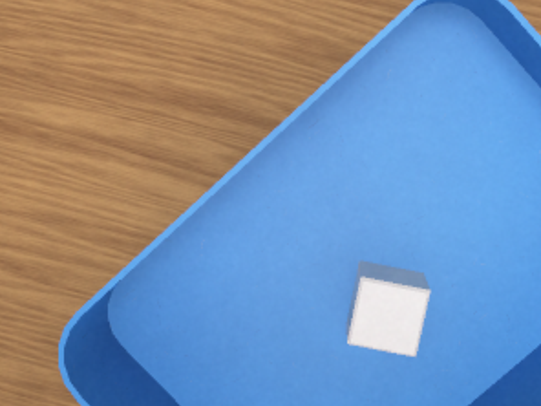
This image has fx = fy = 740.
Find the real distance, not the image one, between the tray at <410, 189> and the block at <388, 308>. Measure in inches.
1.9 inches.
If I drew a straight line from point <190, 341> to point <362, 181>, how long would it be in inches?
3.7 inches.
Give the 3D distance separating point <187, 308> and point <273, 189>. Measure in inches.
2.3 inches.
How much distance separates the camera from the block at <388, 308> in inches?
10.6 inches.
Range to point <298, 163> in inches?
11.3 inches.
